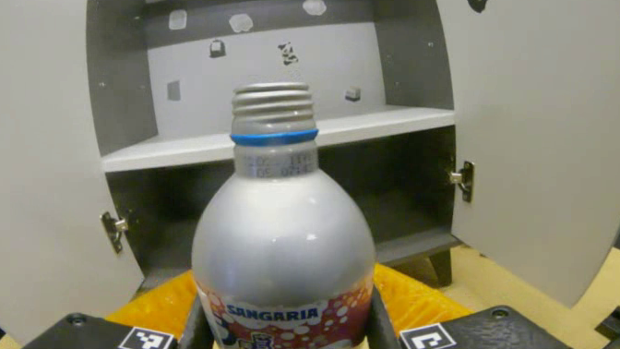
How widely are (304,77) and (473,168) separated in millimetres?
393

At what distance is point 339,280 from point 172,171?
0.533 metres

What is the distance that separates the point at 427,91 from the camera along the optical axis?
0.425 metres

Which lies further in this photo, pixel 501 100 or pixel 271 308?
pixel 501 100

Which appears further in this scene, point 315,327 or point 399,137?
point 399,137

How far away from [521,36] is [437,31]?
0.564ft

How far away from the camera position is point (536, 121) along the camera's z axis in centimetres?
20.9

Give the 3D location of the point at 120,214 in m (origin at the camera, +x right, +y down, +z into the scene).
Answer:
(-0.233, 0.066, 0.312)

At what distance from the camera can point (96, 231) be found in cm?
25.4

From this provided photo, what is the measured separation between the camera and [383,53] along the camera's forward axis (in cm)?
55.3

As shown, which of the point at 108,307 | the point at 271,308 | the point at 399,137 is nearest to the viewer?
the point at 271,308

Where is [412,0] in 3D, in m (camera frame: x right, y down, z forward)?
(0.171, -0.302, 0.369)

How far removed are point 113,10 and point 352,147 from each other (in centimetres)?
52.3

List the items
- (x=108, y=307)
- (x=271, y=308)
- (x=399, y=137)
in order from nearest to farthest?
1. (x=271, y=308)
2. (x=108, y=307)
3. (x=399, y=137)

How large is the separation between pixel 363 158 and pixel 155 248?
0.429 metres

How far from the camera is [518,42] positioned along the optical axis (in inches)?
7.82

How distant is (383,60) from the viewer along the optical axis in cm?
56.2

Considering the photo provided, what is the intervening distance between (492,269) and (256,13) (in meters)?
0.708

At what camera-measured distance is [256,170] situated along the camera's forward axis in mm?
84

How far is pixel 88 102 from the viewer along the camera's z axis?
0.257 metres

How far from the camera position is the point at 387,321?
0.296 feet

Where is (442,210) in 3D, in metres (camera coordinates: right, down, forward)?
(0.197, 0.067, 0.410)
